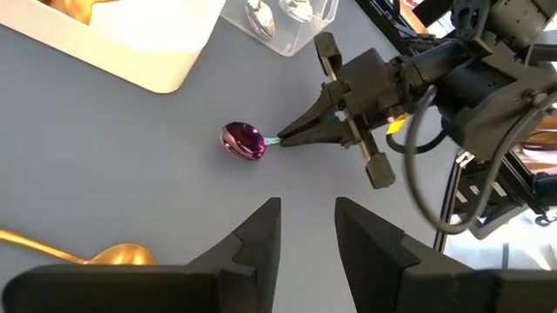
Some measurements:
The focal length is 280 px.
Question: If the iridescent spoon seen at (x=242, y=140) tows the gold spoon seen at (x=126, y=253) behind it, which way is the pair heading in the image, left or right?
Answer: right

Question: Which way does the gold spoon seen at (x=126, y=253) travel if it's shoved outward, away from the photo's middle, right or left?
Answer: left

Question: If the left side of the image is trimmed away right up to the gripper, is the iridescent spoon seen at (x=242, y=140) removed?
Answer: yes

